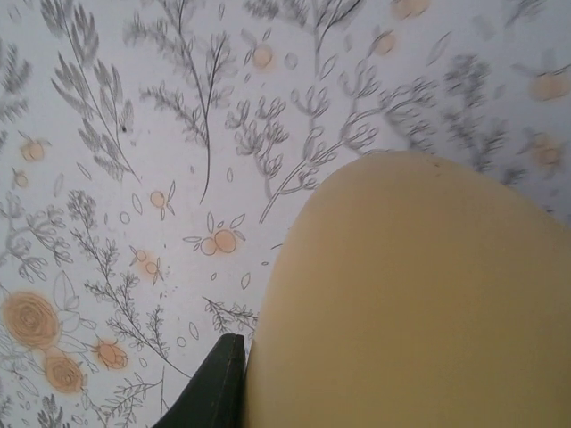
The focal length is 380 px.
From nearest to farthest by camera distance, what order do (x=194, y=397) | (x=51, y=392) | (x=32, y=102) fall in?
(x=194, y=397), (x=32, y=102), (x=51, y=392)

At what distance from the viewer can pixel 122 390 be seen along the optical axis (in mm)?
233

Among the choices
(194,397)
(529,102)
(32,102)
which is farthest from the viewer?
(32,102)

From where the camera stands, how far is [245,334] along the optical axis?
214 mm

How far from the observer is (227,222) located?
0.654ft

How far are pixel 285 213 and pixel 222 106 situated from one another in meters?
0.06

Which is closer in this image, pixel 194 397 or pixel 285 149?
pixel 194 397

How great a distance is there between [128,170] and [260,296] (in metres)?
0.10

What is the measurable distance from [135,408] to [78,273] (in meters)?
0.10

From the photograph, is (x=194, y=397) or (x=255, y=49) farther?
(x=255, y=49)

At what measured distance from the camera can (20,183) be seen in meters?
0.21

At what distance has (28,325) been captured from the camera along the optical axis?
229 mm

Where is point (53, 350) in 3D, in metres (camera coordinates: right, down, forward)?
(-0.148, 0.087, 0.232)

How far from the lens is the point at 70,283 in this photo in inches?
8.60

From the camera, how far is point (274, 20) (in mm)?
174

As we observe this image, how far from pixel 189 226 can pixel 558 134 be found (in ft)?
0.58

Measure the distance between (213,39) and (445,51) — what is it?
0.10m

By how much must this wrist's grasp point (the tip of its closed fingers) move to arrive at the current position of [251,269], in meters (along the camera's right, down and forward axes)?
(-0.014, -0.005, 0.109)

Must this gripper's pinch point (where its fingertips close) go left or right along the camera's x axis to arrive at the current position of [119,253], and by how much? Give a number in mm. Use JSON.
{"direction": "left", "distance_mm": 89}

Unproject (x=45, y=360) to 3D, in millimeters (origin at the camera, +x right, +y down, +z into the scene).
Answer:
(-154, 94, 234)

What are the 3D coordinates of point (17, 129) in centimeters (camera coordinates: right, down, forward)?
(-14.6, -4.6, 19.9)

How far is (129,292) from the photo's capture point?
21.5cm

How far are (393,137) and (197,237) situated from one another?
110mm

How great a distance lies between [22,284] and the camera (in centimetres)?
22.2

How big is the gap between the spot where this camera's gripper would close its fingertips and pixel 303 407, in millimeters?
37

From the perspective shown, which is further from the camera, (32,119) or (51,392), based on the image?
(51,392)

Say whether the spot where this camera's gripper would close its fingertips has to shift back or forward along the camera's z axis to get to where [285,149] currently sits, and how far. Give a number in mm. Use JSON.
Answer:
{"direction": "forward", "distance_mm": 93}
